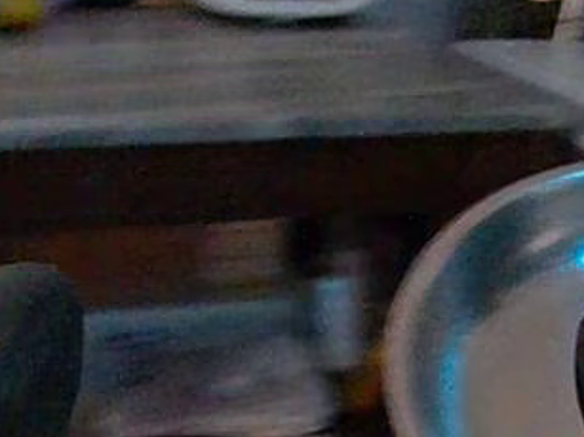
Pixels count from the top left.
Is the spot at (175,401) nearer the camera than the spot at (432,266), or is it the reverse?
The spot at (432,266).
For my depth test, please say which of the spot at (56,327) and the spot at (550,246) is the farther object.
The spot at (550,246).
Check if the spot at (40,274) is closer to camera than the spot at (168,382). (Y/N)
Y.
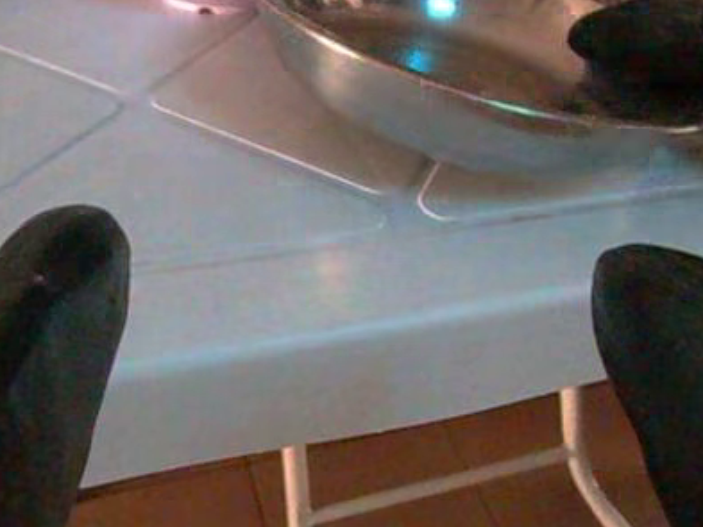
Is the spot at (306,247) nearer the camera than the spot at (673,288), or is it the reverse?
The spot at (673,288).
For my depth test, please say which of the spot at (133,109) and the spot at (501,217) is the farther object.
The spot at (133,109).
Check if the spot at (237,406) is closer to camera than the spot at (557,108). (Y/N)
Y.
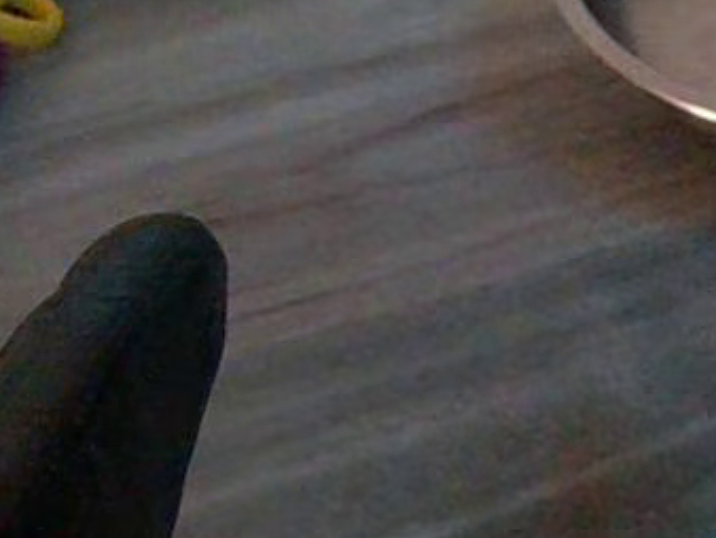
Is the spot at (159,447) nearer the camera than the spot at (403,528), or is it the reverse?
The spot at (159,447).
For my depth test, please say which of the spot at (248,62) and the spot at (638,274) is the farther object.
The spot at (248,62).
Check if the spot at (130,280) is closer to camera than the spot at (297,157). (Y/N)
Y.
